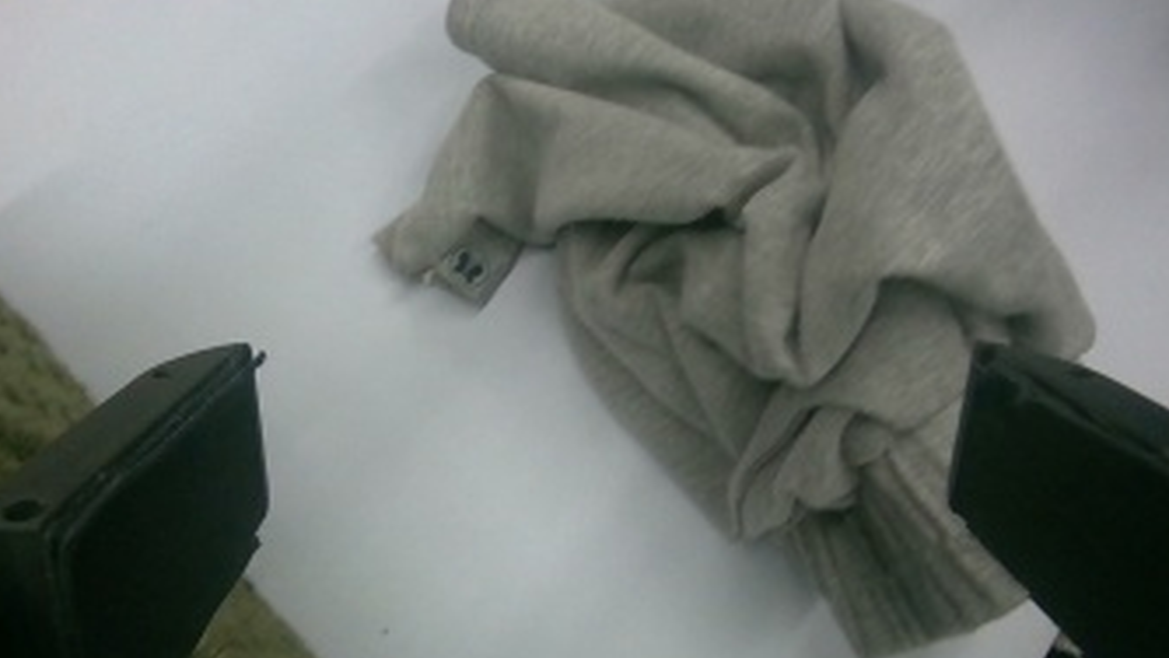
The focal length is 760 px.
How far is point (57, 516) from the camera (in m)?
0.060
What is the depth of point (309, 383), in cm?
27.7
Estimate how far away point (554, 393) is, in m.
0.277
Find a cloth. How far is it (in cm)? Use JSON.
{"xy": [726, 131], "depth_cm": 22.4}
